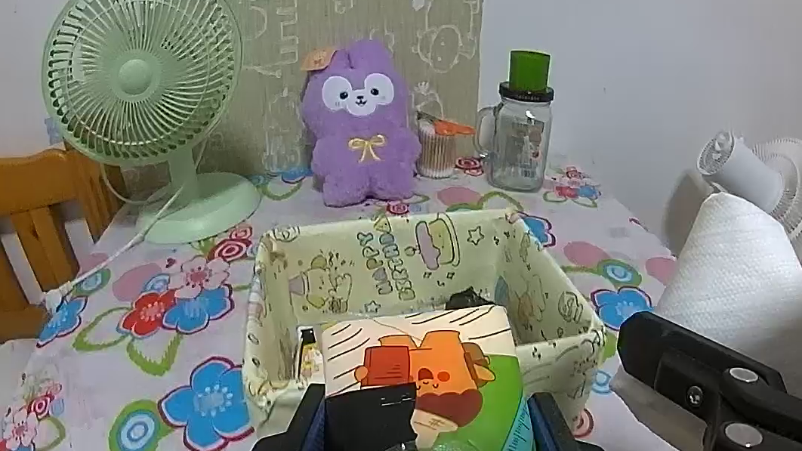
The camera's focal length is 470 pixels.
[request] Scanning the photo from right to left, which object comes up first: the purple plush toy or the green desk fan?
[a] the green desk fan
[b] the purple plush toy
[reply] [b]
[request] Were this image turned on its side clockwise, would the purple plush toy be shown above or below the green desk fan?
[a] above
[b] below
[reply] [b]
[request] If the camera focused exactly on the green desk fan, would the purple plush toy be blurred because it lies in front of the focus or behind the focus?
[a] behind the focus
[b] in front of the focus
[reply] [a]
